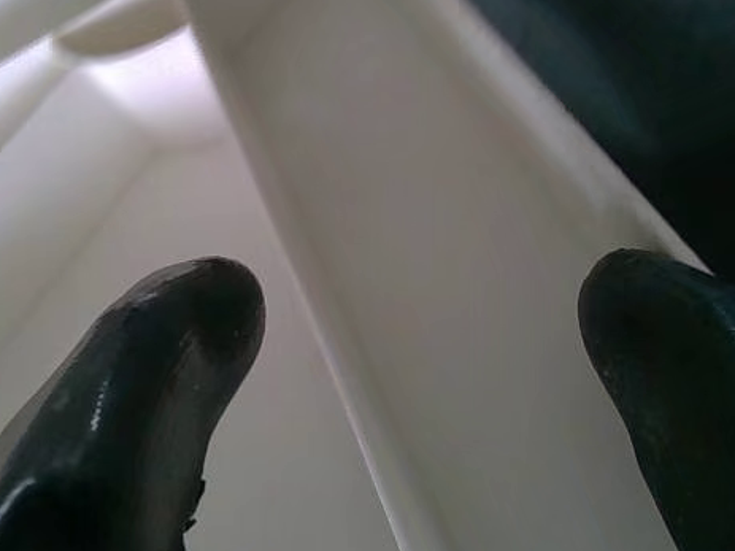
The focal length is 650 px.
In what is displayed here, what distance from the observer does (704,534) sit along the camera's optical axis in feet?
0.232

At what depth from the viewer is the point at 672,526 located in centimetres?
7.9

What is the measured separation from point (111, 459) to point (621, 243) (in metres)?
0.084

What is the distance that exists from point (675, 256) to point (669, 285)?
0.109 feet

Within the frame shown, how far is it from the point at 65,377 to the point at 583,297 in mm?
73

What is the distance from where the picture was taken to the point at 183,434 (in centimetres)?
7.6

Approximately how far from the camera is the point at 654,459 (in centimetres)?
8.3

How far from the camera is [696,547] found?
0.073 meters

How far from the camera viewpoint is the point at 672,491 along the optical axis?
0.256ft

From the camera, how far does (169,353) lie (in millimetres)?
72

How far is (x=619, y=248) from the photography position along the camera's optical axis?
97 millimetres

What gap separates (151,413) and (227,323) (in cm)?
2.7

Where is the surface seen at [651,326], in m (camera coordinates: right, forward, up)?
(0.035, 0.081, -0.006)

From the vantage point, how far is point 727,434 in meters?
0.065

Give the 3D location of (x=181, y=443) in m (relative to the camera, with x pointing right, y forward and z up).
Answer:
(-0.022, 0.075, -0.020)

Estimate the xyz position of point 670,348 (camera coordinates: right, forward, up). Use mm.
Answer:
(36, 77, -9)
